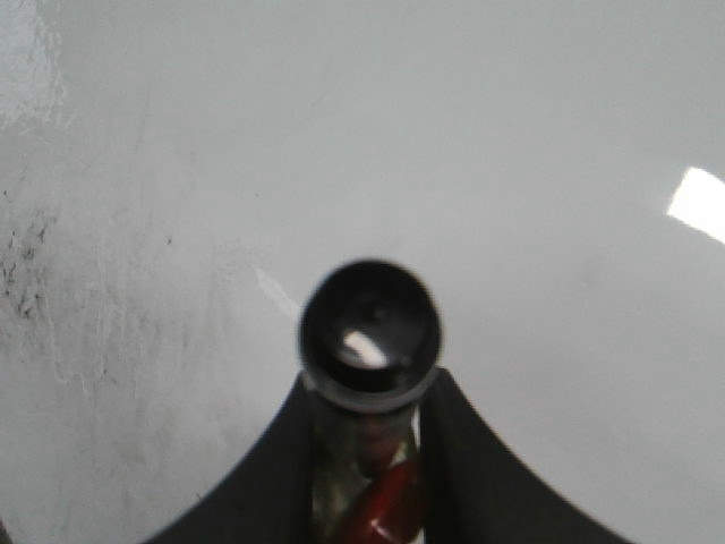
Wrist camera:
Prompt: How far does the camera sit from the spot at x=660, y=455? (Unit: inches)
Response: Approx. 6.0 inches.

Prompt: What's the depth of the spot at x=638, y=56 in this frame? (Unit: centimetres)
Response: Approx. 18.3 centimetres.

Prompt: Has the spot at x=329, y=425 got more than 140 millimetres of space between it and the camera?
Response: No.

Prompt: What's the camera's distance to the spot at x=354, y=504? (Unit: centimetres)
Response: Approx. 9.0 centimetres.

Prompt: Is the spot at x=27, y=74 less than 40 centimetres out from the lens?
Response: Yes.

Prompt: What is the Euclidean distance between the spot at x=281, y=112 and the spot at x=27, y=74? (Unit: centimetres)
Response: Approx. 16.3 centimetres.

